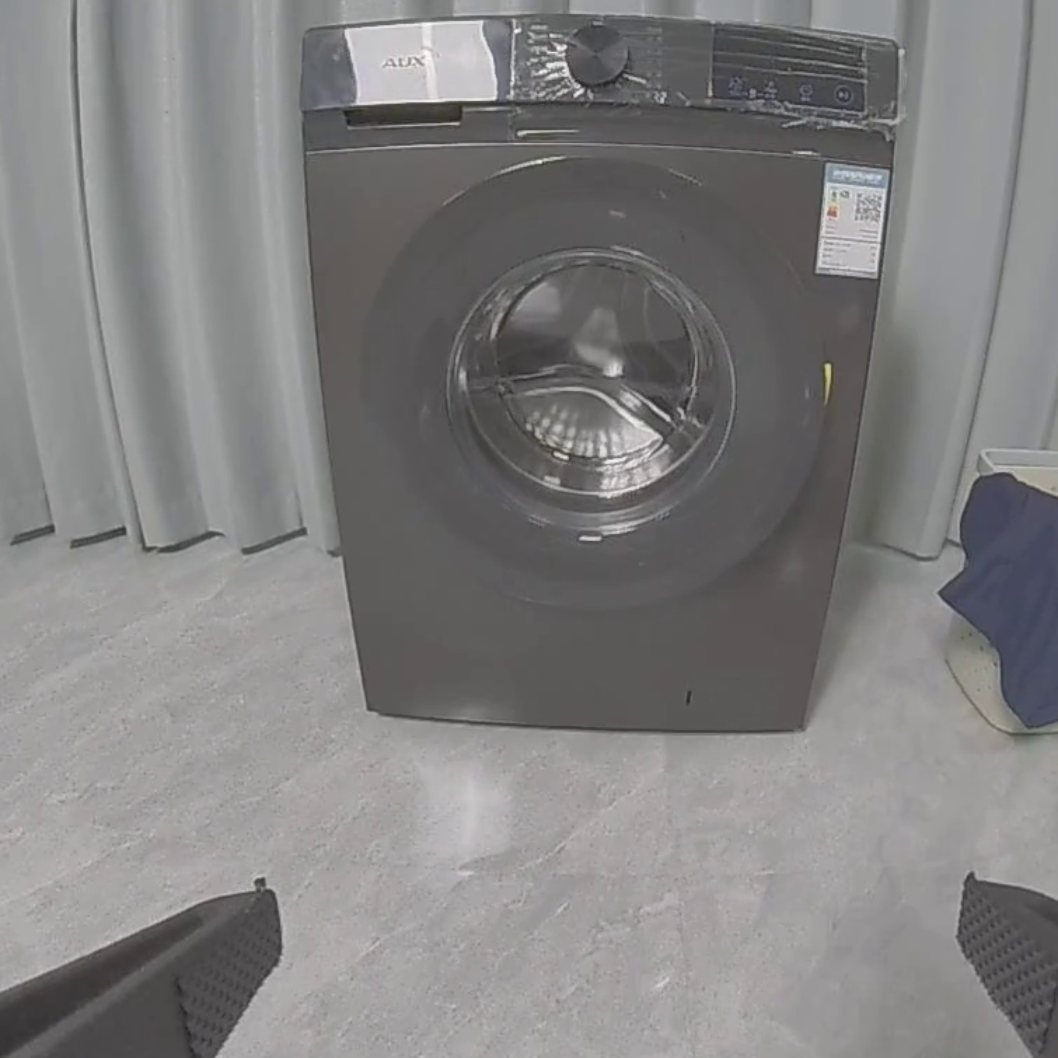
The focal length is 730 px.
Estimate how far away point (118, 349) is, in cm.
119.3
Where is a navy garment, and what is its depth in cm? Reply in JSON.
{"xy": [1048, 568], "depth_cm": 80.0}
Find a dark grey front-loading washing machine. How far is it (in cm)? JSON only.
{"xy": [600, 245], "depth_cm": 69.4}
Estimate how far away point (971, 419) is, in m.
1.33
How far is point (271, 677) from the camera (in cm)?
104.2
